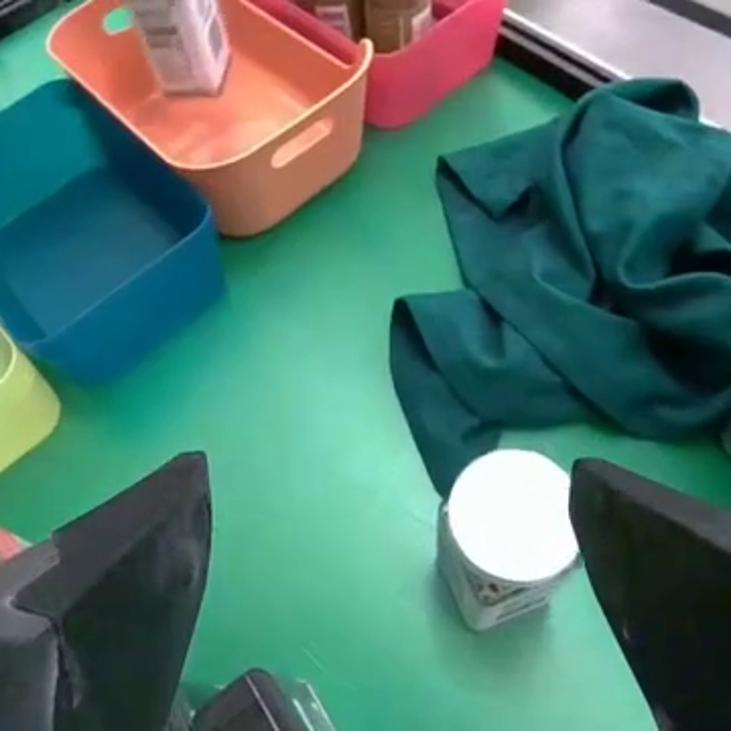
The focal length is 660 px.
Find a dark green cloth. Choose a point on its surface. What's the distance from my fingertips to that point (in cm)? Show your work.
Where the fingertips would meet: at (393, 482), depth ~ 10.9 cm
Dark green cloth: at (589, 267), depth ~ 33.9 cm
Ahead = object depth - fingertip depth = 33.9 - 10.9 = 23.0 cm
Right of the fingertips ~ 12.4 cm
Down from the fingertips ~ -7.2 cm
Total distance = sqrt(ahead**2 + right**2 + down**2) = sqrt(23.0**2 + 12.4**2 + (-7.2)**2) = 27.1 cm
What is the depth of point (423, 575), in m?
0.319
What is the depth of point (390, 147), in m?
0.465
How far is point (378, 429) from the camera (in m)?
0.360
